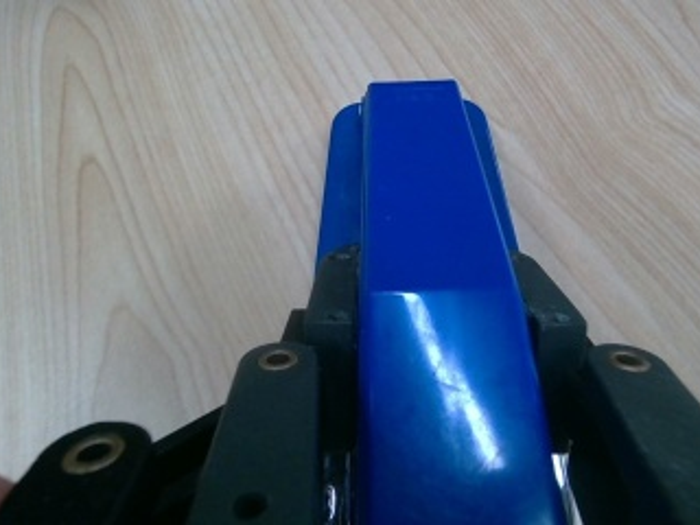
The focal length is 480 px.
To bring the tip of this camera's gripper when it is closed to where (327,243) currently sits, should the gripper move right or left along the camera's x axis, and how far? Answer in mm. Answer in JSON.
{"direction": "left", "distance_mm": 23}

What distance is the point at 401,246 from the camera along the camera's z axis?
83 millimetres

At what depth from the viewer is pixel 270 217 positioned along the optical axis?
0.481 ft

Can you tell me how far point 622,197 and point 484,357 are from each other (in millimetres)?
97

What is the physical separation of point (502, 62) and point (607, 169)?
0.057 meters

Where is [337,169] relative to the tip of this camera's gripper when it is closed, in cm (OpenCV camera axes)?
(-2.1, -3.4, 3.0)

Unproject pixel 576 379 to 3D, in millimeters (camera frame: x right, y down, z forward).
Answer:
(35, 18, 72)

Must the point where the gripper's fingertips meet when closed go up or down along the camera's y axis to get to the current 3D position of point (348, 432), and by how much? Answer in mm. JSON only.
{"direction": "down", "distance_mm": 21}

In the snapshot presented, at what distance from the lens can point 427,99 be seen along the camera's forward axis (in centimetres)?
11.9

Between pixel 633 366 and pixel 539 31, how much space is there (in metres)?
0.152

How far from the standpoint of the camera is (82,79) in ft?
0.606

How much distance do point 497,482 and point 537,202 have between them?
9.8 cm

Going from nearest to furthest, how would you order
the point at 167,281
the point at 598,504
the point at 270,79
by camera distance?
1. the point at 598,504
2. the point at 167,281
3. the point at 270,79

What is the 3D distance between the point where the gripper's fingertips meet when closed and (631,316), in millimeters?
58

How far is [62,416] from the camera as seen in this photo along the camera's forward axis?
0.125 m

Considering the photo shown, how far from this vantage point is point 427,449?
0.065 metres

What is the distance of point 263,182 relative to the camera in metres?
0.153

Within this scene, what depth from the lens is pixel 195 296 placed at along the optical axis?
0.137 m

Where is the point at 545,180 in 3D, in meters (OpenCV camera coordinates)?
(0.061, -0.025, 0.143)

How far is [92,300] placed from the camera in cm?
14.0

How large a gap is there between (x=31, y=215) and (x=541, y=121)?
0.167m

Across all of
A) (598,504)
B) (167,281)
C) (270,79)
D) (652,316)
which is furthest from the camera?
(270,79)

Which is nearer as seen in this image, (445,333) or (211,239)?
(445,333)

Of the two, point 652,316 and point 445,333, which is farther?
point 652,316

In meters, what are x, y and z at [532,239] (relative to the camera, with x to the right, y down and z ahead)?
(0.053, -0.007, 0.134)
